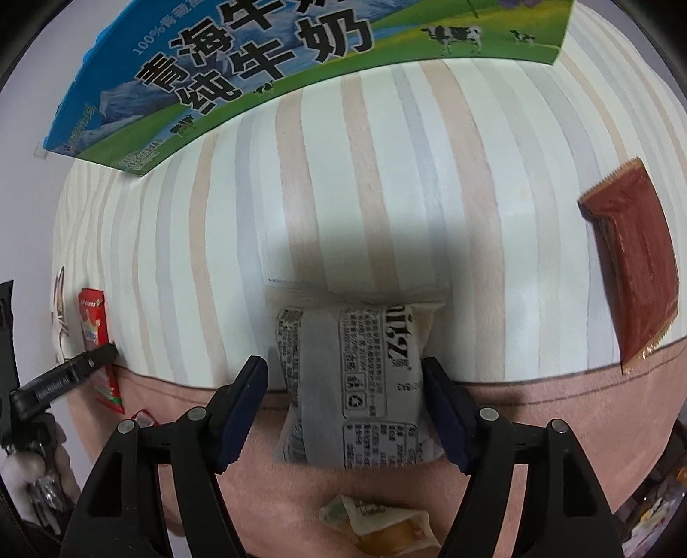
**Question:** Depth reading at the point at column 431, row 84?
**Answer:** 9.7 cm

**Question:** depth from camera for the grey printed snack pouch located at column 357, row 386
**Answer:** 9.2 cm

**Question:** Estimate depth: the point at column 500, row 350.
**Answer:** 9.7 cm

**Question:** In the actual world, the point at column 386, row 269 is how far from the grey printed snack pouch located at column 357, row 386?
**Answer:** 4.9 cm

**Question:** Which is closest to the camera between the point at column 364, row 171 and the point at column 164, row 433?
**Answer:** The point at column 164, row 433

